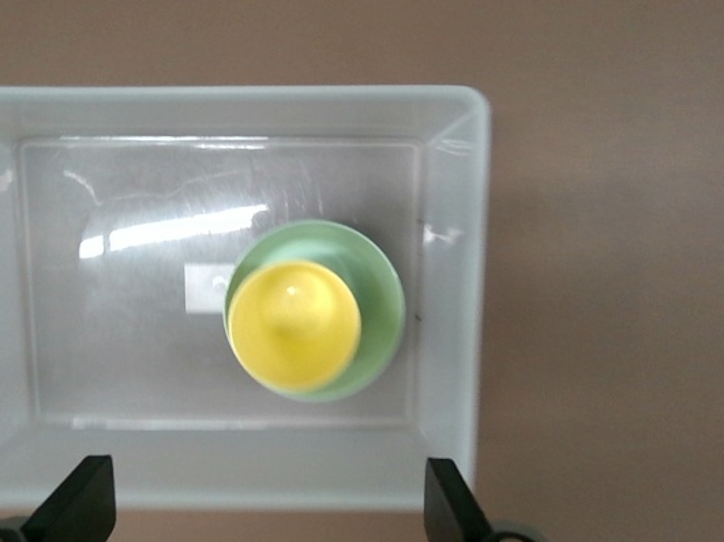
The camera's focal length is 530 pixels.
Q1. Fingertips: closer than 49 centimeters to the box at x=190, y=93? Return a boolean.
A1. true

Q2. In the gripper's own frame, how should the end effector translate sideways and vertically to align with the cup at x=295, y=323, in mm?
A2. right: 6 millimeters, up: 30 millimeters

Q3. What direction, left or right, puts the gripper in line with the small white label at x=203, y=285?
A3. left

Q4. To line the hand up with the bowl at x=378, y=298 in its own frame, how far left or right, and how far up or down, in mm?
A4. right: 59 millimeters, up: 41 millimeters

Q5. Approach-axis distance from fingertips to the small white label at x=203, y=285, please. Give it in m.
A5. 0.232 meters

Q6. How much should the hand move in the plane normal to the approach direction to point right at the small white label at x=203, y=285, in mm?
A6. left: 63 millimeters, up: 46 millimeters

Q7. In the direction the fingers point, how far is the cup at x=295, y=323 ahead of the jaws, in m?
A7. 0.146 meters

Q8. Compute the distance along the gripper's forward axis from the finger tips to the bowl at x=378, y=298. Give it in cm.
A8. 18.5 centimeters

